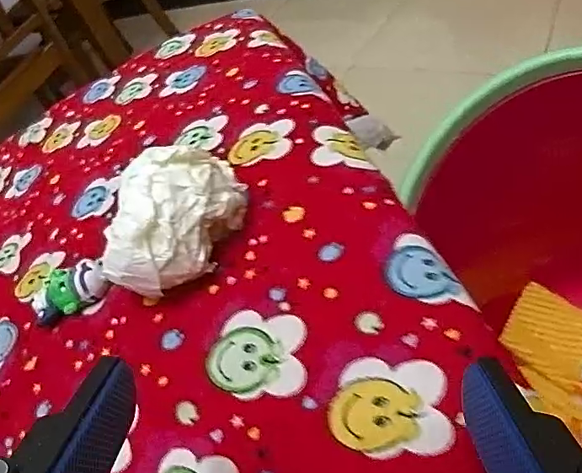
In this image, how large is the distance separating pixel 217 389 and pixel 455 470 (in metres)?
0.090

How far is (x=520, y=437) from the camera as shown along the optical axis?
0.079m

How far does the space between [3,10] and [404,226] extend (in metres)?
1.279

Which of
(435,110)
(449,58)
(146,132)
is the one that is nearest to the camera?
(146,132)

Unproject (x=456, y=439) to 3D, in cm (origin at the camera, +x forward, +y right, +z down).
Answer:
(14.2, 4.9, 6.1)

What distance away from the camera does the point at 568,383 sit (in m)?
0.345

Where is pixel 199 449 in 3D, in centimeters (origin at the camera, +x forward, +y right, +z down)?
(17.0, -3.2, 7.5)

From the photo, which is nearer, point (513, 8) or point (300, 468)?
point (300, 468)

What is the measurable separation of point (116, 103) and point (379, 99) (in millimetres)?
930

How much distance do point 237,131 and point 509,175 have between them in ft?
0.567

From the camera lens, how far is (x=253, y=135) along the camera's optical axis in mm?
280

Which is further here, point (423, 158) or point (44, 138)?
point (44, 138)

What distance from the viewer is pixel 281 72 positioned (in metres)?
0.316

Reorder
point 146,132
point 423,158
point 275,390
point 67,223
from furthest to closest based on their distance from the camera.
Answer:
point 146,132
point 67,223
point 423,158
point 275,390

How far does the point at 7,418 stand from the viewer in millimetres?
212

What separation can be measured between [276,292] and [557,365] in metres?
0.272

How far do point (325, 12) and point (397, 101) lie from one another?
24.95 inches

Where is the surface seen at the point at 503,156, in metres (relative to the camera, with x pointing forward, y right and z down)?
(0.302, 0.131, -0.049)

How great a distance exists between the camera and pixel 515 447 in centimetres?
7.9

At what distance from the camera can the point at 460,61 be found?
1209 millimetres

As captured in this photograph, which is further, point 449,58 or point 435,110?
point 449,58

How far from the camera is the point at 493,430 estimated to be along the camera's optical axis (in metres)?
0.090

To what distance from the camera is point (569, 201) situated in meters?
0.333
